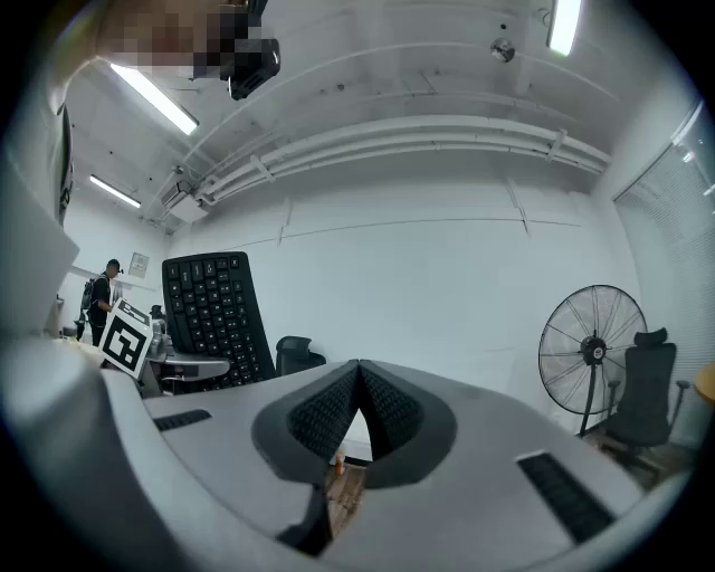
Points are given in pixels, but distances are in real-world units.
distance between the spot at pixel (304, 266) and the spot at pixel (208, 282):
1.41 m.
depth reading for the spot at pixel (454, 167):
1.47 m.
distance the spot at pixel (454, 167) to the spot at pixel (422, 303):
1.52 m.
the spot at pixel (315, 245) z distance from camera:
1.61 m.
